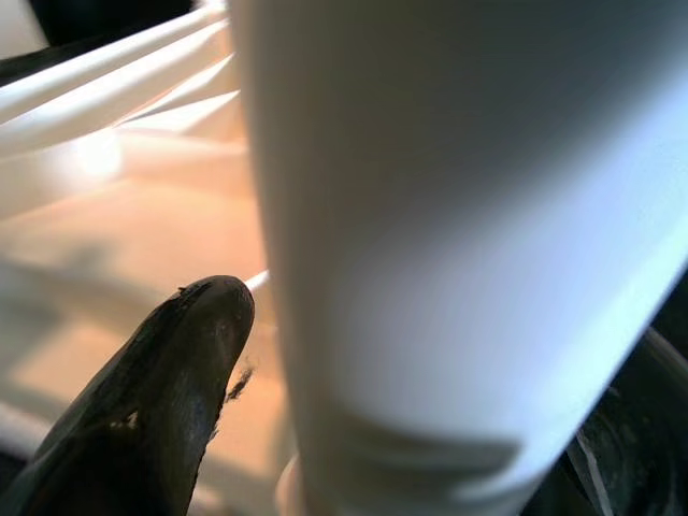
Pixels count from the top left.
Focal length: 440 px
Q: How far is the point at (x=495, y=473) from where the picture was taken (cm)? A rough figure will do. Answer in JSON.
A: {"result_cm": 6}
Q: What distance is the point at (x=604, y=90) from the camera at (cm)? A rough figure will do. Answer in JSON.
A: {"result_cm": 6}
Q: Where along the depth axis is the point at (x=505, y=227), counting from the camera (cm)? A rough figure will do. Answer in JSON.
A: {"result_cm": 7}
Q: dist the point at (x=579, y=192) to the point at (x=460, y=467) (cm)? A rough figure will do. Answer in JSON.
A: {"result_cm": 4}
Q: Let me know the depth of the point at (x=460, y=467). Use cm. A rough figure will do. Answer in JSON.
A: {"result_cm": 6}
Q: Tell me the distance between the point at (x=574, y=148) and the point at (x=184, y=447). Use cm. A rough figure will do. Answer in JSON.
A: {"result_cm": 7}
